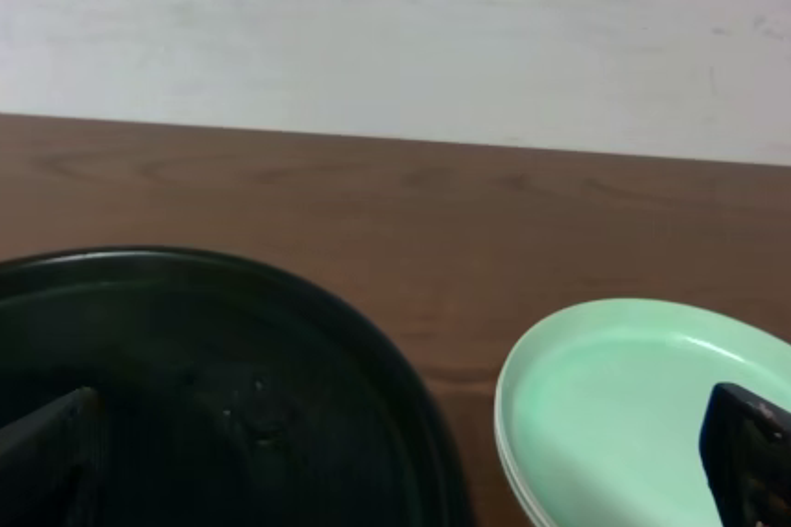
To point directly at the black tray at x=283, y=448, which way does the arm need to shift in the wrist camera view, upward or downward?
1) down
2) up

1)

Robot self-check: advance 6.4 centimeters in gripper direction; still short of the black tray?
1) No
2) Yes

2)

Camera distance of the plate at x=618, y=362?
1) 3.2 centimeters
2) 33.4 centimeters
3) 7.0 centimeters
4) 15.3 centimeters

2)

Which way must you shift to be aligned with the black tray: left or right?
1) left
2) right

1)

